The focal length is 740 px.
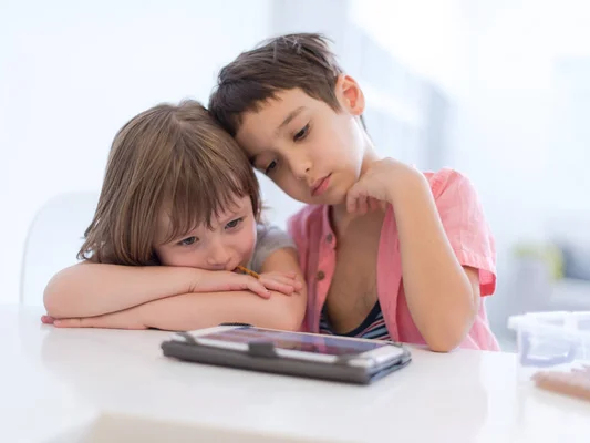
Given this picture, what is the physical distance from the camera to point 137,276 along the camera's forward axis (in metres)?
0.93

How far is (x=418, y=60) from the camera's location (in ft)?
8.63

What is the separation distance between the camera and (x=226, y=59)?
80.2 inches

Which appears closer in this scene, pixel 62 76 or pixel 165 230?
pixel 165 230

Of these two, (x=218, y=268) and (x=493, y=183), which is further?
(x=493, y=183)

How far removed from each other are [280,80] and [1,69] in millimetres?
484

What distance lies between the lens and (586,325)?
782mm

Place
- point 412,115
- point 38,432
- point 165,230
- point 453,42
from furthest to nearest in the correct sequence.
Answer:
point 453,42
point 412,115
point 165,230
point 38,432

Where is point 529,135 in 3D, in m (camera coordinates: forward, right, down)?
(3.94, 1.26, -0.46)

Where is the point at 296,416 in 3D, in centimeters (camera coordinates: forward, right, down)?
(48, 0, 13)

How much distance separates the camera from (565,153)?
13.2 feet

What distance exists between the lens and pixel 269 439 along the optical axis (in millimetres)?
440

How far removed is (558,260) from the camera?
3.96 m

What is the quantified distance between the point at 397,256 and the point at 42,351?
51 centimetres

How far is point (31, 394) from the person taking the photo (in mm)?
508

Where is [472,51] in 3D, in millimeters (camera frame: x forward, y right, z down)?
(4030, 970, -931)

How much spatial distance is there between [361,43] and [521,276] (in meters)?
1.94

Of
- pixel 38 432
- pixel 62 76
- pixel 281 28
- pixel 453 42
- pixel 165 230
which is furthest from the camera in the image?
pixel 453 42

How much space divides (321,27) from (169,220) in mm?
1435

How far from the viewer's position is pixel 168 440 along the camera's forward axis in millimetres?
464

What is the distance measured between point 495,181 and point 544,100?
1.66 ft

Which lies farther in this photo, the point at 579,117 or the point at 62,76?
the point at 579,117

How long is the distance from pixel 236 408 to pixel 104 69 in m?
1.12
